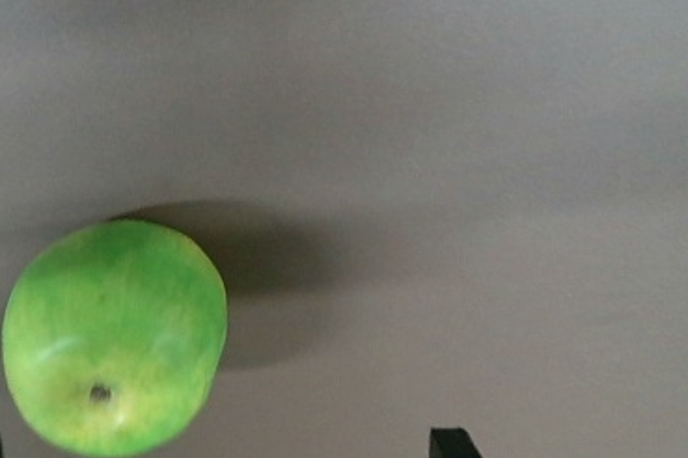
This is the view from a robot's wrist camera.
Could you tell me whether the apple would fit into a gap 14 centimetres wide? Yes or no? Yes
